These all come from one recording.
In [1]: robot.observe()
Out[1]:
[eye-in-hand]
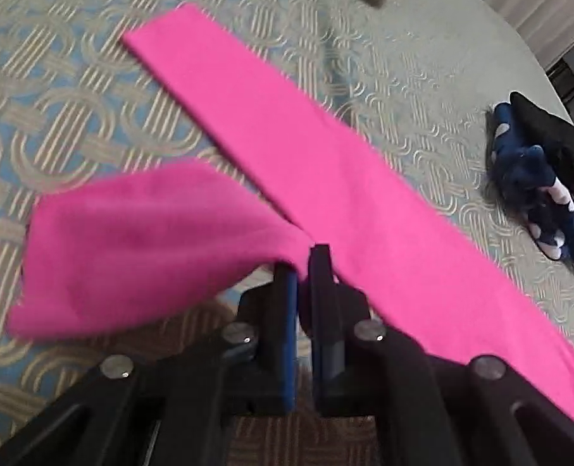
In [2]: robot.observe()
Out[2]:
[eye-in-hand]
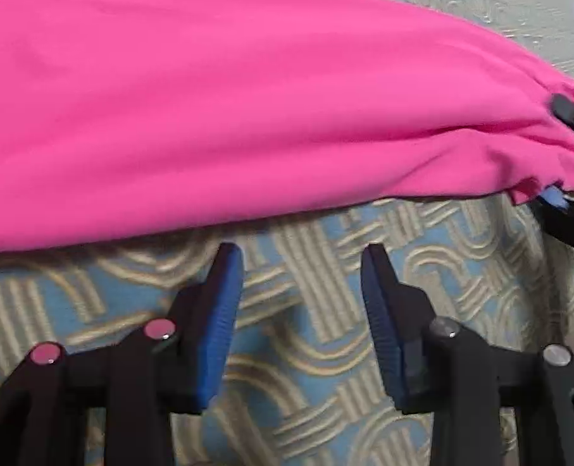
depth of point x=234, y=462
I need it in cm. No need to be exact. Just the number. 13
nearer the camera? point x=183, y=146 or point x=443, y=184 point x=183, y=146
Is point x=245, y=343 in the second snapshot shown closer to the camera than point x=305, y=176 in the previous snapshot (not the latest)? Yes.
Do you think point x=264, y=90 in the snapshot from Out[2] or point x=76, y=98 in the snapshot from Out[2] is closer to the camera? point x=76, y=98 in the snapshot from Out[2]
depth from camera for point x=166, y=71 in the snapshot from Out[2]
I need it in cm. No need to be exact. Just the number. 13
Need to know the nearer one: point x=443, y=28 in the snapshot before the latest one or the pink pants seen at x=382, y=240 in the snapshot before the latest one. pink pants seen at x=382, y=240 in the snapshot before the latest one
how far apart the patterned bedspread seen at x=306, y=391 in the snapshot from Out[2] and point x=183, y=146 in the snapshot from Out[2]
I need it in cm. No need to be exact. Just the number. 11
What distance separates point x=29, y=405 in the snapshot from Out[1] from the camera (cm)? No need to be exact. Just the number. 16
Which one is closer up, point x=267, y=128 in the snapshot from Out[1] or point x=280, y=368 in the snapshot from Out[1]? point x=280, y=368 in the snapshot from Out[1]
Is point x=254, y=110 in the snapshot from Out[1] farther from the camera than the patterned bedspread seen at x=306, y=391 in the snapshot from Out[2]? Yes.
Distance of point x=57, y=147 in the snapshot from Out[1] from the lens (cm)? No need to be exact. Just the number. 23
